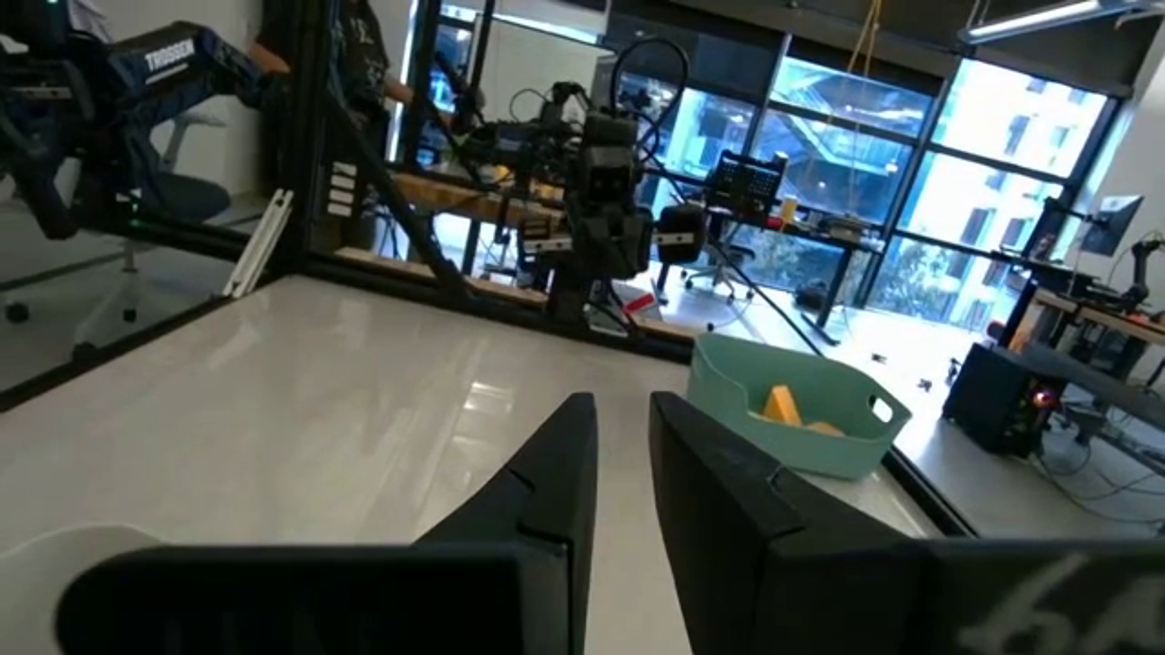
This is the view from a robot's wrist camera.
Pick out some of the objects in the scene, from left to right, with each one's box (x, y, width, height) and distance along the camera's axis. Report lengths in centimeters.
1. office chair: [73, 111, 158, 247], 231.0 cm
2. standing desk: [657, 222, 228, 124], 442.1 cm
3. green plastic basket: [686, 333, 226, 146], 53.3 cm
4. computer monitor: [706, 151, 82, 75], 398.7 cm
5. orange block: [763, 386, 38, 40], 58.7 cm
6. black computer tower: [943, 344, 124, 114], 303.7 cm
7. computer monitor: [1081, 195, 62, 62], 340.4 cm

